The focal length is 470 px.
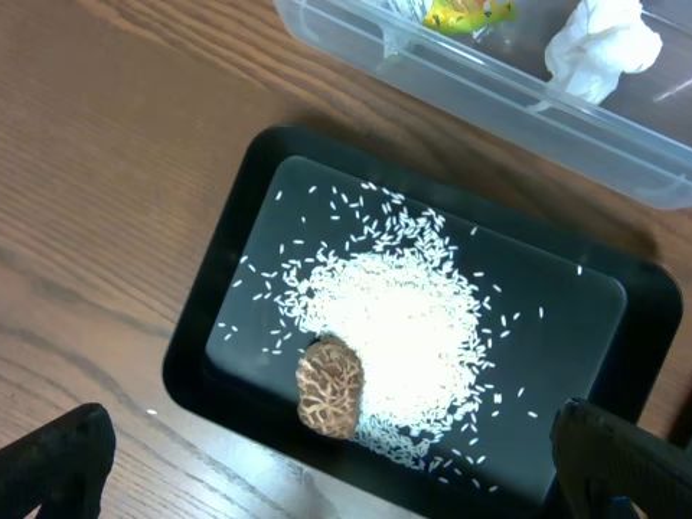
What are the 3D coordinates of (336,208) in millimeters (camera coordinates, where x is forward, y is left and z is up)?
(319, 7, 35)

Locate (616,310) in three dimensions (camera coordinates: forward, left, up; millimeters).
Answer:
(306, -175, -33)

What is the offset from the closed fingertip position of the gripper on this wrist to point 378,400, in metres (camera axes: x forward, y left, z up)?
(0.218, -0.025, -0.060)

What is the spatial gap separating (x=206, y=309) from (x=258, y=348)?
44 mm

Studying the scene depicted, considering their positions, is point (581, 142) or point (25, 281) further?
point (25, 281)

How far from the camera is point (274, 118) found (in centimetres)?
32.8

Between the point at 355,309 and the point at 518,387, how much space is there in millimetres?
118

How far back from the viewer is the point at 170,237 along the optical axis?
0.330m

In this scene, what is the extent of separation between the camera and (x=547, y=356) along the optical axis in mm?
308

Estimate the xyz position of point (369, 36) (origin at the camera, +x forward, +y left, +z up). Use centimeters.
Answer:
(25.8, -1.3, 12.3)

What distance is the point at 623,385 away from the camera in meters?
0.287

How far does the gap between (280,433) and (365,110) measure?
0.225 metres

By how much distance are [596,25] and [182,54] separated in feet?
0.900

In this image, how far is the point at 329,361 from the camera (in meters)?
0.297

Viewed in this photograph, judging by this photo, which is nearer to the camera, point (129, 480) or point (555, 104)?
point (555, 104)

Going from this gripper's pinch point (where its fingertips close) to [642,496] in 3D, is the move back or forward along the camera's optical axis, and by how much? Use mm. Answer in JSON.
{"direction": "back", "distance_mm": 25}

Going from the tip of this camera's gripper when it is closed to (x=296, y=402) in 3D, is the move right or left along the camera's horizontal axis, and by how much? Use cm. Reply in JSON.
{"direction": "left", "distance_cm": 3.0}

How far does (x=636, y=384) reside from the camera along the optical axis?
27.8 centimetres

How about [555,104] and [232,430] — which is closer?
[555,104]

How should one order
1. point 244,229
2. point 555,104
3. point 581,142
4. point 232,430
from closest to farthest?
1. point 555,104
2. point 581,142
3. point 232,430
4. point 244,229

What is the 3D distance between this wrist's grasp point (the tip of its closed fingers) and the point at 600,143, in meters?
0.221

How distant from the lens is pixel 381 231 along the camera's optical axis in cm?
31.7

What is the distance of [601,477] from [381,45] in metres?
0.242

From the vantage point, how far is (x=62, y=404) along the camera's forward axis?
0.332 m

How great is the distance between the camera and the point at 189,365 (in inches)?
12.16

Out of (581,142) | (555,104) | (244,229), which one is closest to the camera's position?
(555,104)

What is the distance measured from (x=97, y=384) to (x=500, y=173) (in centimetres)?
32.0
